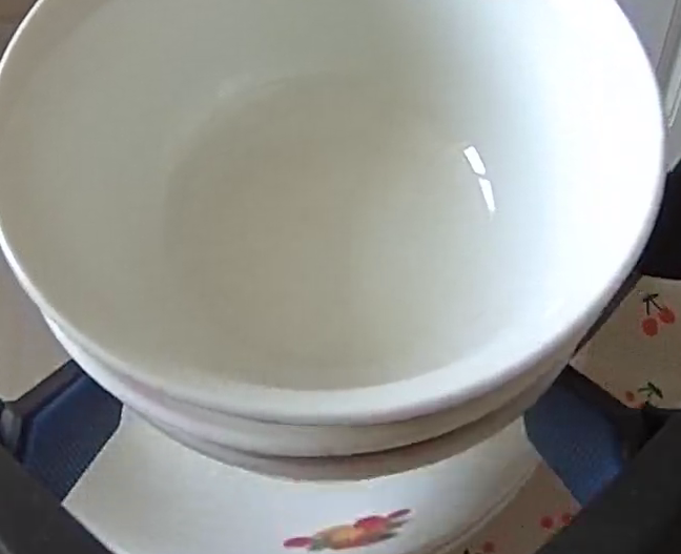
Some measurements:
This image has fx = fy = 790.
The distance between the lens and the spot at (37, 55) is 4.8 in.
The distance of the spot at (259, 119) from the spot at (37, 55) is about 1.9 in.
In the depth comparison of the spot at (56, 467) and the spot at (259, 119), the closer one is the spot at (56, 467).
